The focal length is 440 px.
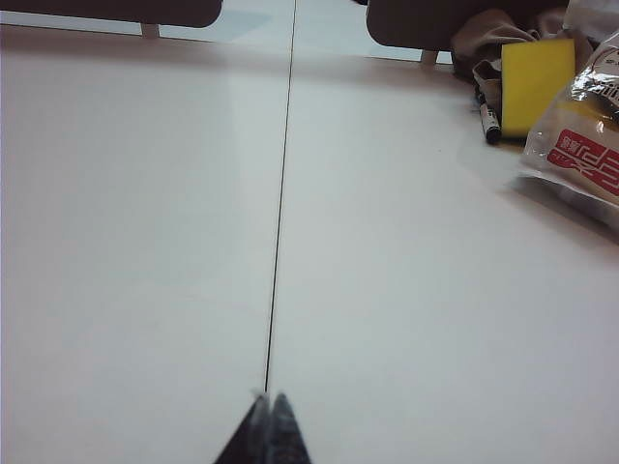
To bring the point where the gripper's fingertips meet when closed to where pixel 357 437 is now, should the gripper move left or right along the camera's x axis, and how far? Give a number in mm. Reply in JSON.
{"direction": "right", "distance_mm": 29}

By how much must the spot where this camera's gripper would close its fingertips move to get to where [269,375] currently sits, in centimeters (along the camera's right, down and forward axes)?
(-1.5, 3.7, 13.1)

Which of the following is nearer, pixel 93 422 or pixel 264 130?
pixel 93 422

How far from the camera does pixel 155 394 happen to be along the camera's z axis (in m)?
0.21

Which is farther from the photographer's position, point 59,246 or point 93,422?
point 59,246

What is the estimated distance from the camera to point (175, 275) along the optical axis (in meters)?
0.28

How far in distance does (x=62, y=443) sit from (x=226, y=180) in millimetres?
223

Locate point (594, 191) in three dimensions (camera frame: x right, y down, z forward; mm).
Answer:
(218, -30, 345)

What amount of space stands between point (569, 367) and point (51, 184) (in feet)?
1.22

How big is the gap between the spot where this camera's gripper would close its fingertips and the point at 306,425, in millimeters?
125

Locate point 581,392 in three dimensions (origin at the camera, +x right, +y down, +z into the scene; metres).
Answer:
(0.144, 0.087, 0.237)

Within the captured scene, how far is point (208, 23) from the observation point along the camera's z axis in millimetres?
620

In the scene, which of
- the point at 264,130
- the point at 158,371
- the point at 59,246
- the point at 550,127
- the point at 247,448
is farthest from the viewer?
the point at 264,130

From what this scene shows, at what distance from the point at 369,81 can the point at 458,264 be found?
35.1 cm

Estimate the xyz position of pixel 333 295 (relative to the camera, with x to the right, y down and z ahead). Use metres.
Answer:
(0.011, 0.041, 0.275)

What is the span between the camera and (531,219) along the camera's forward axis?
1.195 feet

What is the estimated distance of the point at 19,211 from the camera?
12.15 inches

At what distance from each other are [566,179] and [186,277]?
0.31 m

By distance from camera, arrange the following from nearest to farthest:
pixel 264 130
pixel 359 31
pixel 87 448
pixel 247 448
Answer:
pixel 247 448 → pixel 87 448 → pixel 264 130 → pixel 359 31

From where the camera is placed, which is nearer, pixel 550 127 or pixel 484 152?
pixel 550 127

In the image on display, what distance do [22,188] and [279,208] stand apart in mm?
191

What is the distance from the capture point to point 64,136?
0.39m

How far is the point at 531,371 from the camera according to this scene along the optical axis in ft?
0.80

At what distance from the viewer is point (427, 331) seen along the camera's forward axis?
0.853 ft

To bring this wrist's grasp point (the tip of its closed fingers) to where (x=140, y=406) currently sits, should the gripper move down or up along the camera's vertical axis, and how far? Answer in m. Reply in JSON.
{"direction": "down", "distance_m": 0.045}

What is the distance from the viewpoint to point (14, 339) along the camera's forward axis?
0.23 meters

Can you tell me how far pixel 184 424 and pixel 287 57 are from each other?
54.2cm
